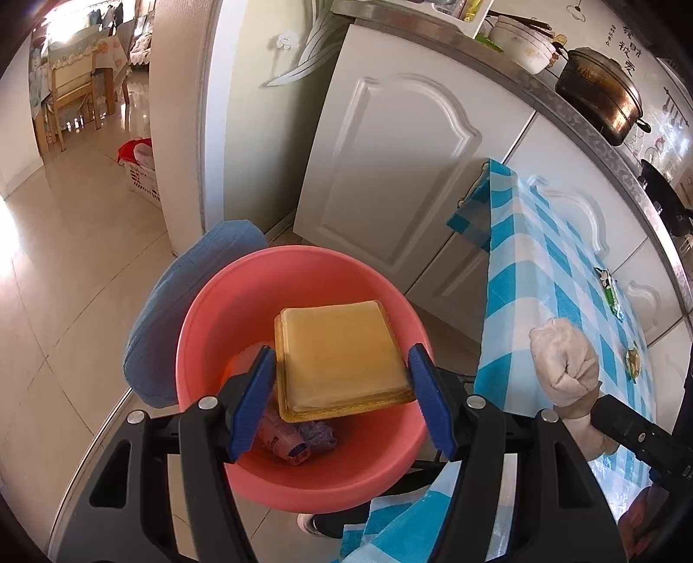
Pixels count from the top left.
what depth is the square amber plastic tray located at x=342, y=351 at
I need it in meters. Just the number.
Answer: 0.120
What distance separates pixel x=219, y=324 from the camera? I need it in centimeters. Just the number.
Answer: 23.6
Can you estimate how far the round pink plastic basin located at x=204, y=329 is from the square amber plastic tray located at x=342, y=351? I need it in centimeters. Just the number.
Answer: 14.1
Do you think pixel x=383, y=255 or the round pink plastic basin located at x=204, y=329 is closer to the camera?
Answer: round pink plastic basin located at x=204, y=329
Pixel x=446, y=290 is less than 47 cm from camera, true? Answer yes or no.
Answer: no
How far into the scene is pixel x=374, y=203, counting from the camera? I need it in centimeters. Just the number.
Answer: 62.9
